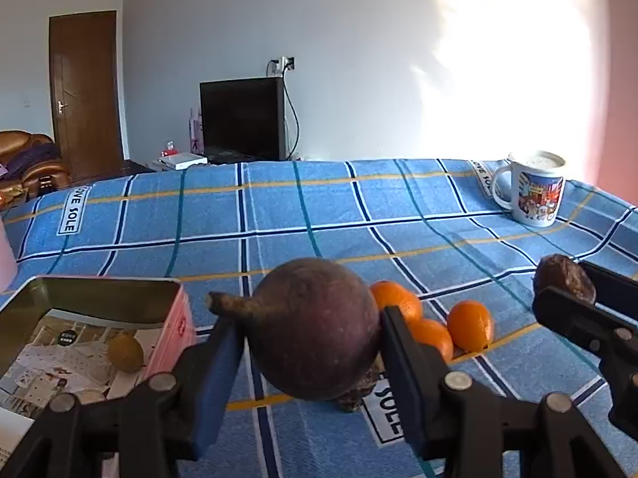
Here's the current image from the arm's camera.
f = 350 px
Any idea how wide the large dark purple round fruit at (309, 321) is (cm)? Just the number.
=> 4.2
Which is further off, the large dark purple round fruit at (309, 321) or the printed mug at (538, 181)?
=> printed mug
